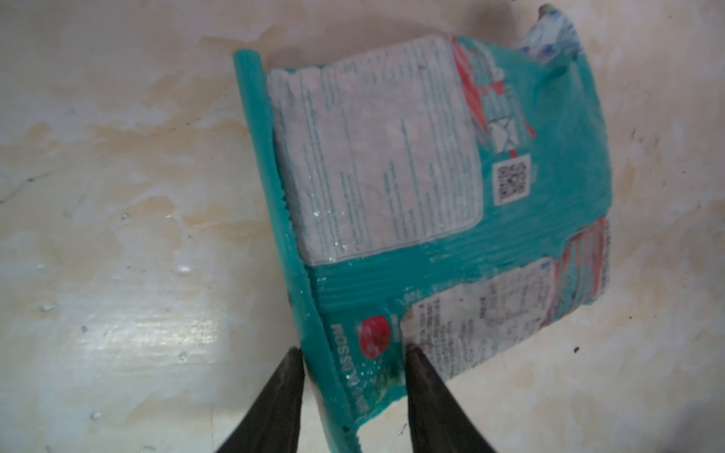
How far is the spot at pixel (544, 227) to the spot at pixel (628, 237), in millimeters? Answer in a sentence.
It's about 119 mm.
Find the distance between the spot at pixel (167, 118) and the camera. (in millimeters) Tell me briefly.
Around 87 mm.
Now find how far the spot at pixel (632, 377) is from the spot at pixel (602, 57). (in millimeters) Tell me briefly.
About 191 mm, straight-line.
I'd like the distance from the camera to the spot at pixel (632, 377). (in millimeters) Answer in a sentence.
It's roughly 170 mm from the lens.
